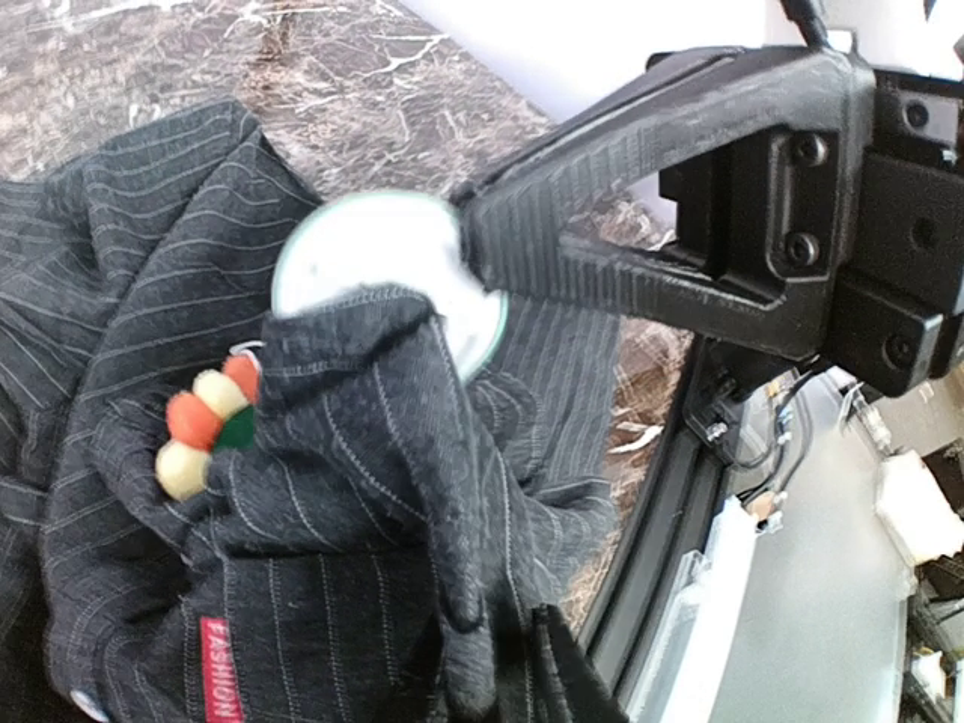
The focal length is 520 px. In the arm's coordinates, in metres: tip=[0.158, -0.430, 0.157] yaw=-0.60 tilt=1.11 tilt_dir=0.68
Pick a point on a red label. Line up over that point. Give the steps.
Red label: at (222, 704)
Spot straight below the gripper: (486, 632)
Offset right in the picture ≈ -0.047 m
Offset up in the picture ≈ -0.021 m
Picture right, in the arm's axes = (cos(yaw), sin(yaw)) = (cos(-0.60), sin(-0.60)) = (0.825, -0.565)
Picture up, in the arm's axes = (-sin(yaw), cos(yaw)) = (0.565, 0.825)
Move = offset right × picture right + offset up × picture up = -0.047 × (0.825, -0.565) + (-0.021) × (0.565, 0.825) = (-0.051, 0.009) m
New position = tip + move = (0.158, -0.430) + (-0.051, 0.009) = (0.107, -0.421) m
Distance to move = √((-0.051)² + 0.009²) = 0.052 m
Lined up already (within 0.02 m)? 0.052 ≥ 0.02, so no
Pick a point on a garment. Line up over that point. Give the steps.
Garment: at (402, 505)
Spot straight below the gripper: (486, 632)
Offset right in the picture ≈ -0.021 m
Offset up in the picture ≈ 0.022 m
Picture right, in the arm's axes = (cos(yaw), sin(yaw)) = (cos(-0.60), sin(-0.60)) = (0.825, -0.565)
Picture up, in the arm's axes = (-sin(yaw), cos(yaw)) = (0.565, 0.825)
Move = offset right × picture right + offset up × picture up = -0.021 × (0.825, -0.565) + 0.022 × (0.565, 0.825) = (-0.005, 0.030) m
New position = tip + move = (0.158, -0.430) + (-0.005, 0.030) = (0.153, -0.400) m
Distance to move = √((-0.005)² + 0.030²) = 0.030 m
Lined up already (within 0.02 m)? 0.030 ≥ 0.02, so no
